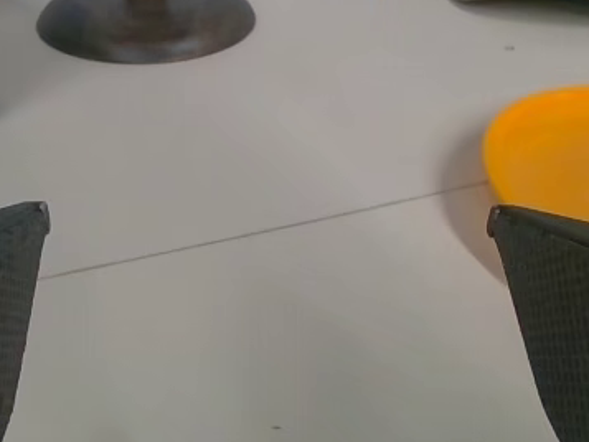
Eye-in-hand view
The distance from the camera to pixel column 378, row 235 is 11.3 inches.
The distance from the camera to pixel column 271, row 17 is 19.2 inches.
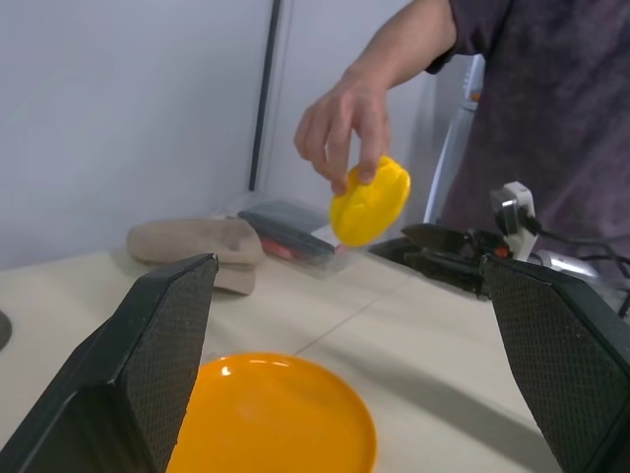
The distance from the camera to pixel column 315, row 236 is 28.7 inches.
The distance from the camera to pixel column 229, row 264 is 23.3 inches.
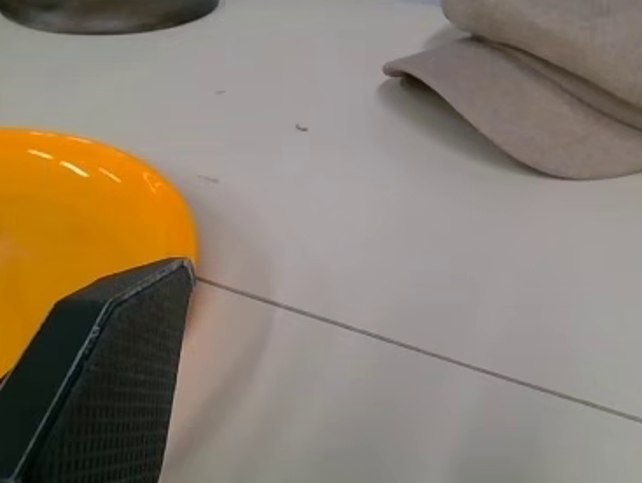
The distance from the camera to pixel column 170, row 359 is 3.7 inches.
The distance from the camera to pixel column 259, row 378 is 8.8 inches.
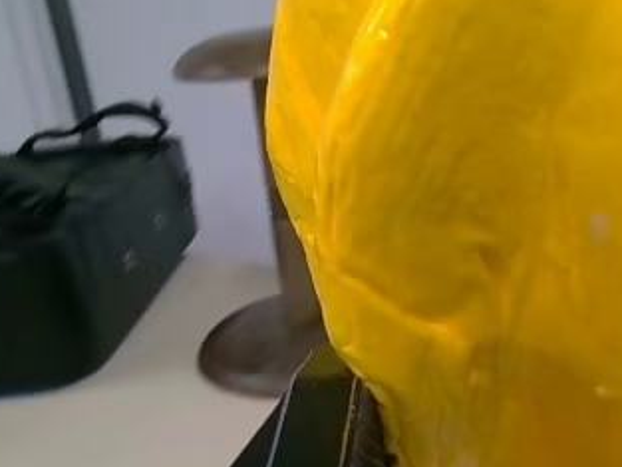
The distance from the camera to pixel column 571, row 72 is 2.5 inches.
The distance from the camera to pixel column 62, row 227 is 21.3 inches.
